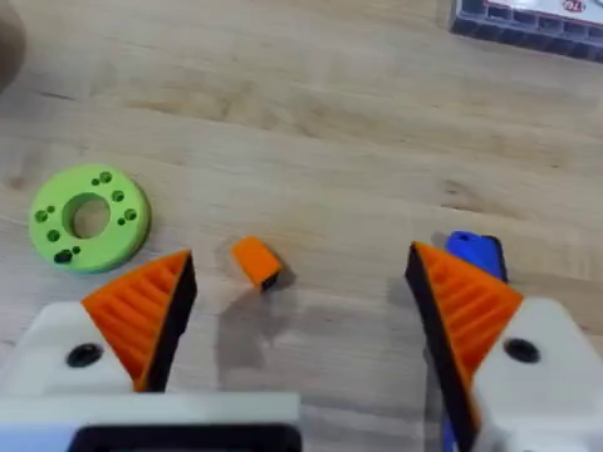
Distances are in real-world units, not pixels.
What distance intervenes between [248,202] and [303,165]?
60mm

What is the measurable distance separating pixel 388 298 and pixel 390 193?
9.1cm

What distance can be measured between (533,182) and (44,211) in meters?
0.420

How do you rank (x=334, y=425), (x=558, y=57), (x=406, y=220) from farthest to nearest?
(x=558, y=57)
(x=406, y=220)
(x=334, y=425)

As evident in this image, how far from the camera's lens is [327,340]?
0.379 meters

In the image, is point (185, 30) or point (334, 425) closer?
point (334, 425)

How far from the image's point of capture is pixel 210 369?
367mm

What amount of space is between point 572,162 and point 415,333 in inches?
8.66

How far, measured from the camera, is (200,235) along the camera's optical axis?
0.388 m

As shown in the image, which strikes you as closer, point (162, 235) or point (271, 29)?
point (162, 235)

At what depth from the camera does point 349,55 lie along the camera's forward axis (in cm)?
43.2

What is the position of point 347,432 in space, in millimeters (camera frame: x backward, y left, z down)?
(-366, -36, 164)

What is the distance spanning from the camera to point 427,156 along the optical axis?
418mm

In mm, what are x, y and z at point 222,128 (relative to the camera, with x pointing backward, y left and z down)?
(-408, 70, -87)

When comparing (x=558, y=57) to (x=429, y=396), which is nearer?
(x=429, y=396)

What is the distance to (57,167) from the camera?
1.275ft

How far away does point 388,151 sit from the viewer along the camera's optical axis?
1.366 ft

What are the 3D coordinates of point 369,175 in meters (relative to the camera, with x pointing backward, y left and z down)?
(-0.410, -0.061, -0.045)

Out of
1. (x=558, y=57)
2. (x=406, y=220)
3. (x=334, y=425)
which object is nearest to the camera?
(x=334, y=425)

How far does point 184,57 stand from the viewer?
0.419m

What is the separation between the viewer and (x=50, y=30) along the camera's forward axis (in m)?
0.414

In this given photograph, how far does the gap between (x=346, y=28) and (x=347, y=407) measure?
0.342 metres

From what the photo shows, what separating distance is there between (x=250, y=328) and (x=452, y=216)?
7.91 inches
